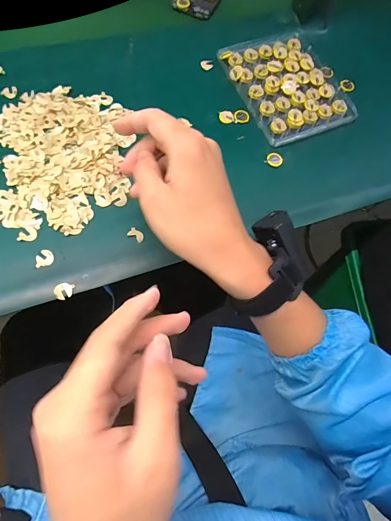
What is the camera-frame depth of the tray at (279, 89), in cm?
46.3
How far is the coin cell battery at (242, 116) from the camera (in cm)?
44.7
